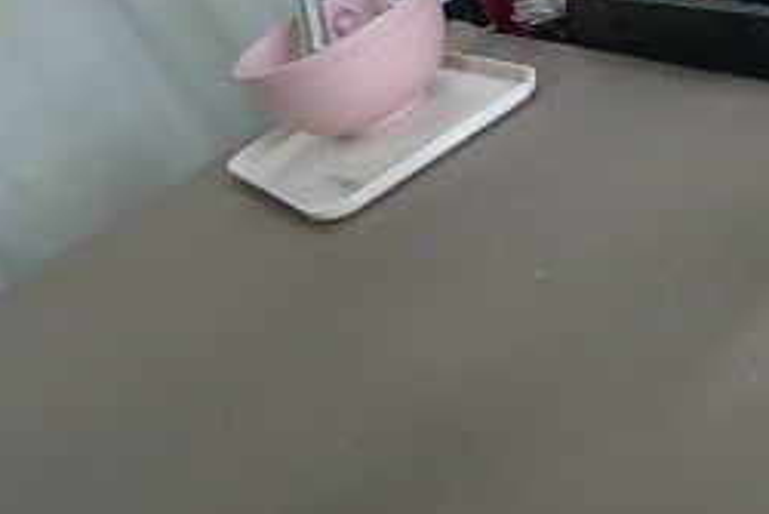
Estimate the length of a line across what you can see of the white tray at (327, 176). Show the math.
True span ~ 26.0 cm
Edges: (265, 190), (534, 77)
Span in pixels = sqrt((534 - 265)**2 + (190 - 77)**2) = 292 px
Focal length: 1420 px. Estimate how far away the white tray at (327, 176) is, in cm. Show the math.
Depth = focal length * true span / span in pixels = 1420 * 26.0 / 292 = 126.4 cm
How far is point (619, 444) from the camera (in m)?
0.65
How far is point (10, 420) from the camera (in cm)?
103.6
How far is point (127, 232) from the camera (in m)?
1.34
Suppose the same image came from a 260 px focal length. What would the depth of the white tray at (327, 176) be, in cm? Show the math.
Depth = focal length * true span / span in pixels = 260 * 26.0 / 292 = 23.2 cm
